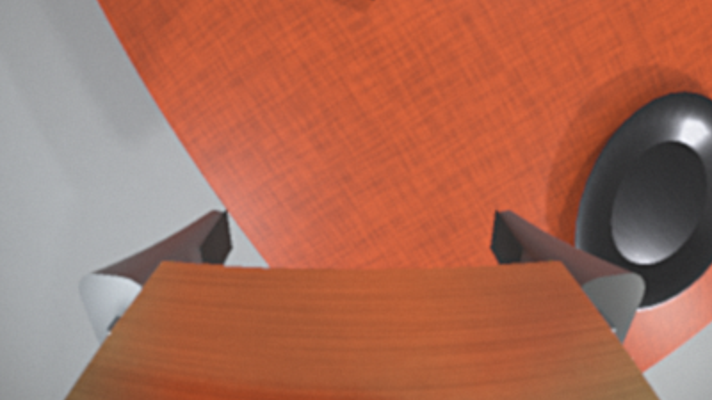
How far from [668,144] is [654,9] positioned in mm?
121

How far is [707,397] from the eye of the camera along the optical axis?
54.84 inches

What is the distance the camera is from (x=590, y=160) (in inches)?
12.23

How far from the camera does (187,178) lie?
1064mm

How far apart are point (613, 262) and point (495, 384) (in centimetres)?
36.8

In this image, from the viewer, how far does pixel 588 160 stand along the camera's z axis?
1.019 feet

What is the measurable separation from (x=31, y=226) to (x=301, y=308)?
157.1 centimetres

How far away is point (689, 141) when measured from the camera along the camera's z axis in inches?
11.62

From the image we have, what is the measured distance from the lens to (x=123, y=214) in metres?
1.11

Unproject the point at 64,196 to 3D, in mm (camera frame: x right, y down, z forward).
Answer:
(-924, 8, 1100)

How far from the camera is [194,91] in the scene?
0.989ft

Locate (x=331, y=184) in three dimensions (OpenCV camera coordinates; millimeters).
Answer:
(-19, -12, 324)

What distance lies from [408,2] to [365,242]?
0.19 metres

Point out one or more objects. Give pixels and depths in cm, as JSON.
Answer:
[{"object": "plate", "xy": [664, 194], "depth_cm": 31.5}]

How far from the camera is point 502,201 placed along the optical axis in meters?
0.33
